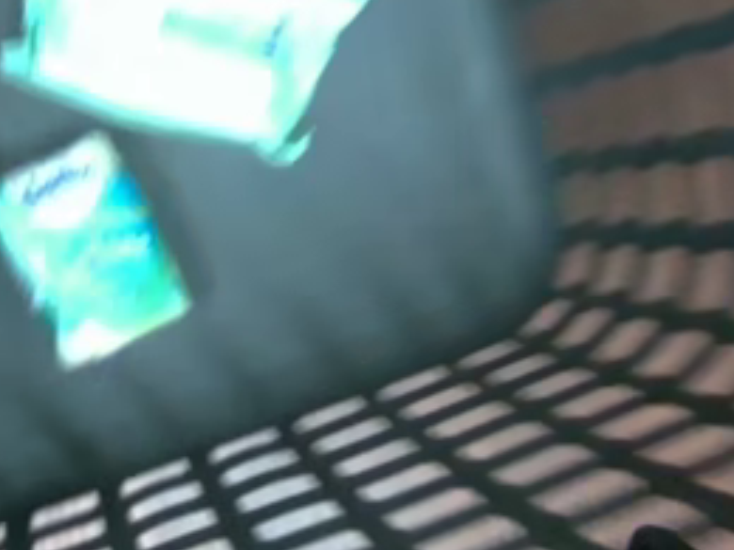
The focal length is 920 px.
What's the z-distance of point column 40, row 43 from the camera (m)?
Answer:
0.332 meters
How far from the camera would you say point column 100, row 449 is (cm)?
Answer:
35.7 centimeters
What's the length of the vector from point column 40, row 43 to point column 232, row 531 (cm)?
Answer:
19.3 centimeters
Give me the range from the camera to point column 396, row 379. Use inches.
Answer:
15.2 inches
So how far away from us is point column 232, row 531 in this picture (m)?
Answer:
0.292 meters
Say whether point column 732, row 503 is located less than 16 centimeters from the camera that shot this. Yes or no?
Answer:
no
